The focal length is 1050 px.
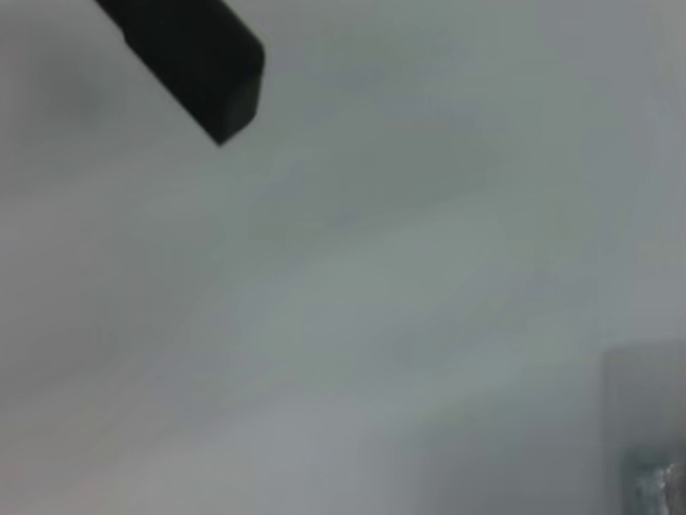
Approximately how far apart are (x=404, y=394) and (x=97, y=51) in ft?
0.322

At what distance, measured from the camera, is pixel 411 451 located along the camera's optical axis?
200 mm

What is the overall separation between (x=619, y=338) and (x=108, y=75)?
0.119m

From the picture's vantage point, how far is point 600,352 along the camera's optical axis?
0.649ft

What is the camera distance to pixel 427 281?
0.206 meters

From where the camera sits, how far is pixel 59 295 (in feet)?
0.713

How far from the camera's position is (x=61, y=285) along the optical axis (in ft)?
0.715

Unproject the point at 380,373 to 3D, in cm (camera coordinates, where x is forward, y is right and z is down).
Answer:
(20.4, 0.7, 2.2)

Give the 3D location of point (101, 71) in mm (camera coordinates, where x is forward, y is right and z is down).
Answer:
(226, -51, -39)

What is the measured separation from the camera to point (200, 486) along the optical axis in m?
0.205

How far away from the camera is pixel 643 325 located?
19.8 cm

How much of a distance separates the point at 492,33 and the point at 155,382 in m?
0.098

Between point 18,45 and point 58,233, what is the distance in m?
0.043

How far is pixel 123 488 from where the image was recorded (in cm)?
20.7

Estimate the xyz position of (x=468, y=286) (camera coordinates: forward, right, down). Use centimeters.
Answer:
(20.5, 2.5, 0.6)

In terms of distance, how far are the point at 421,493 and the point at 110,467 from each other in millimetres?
60

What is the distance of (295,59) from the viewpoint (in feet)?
0.722

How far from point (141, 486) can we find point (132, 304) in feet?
0.116
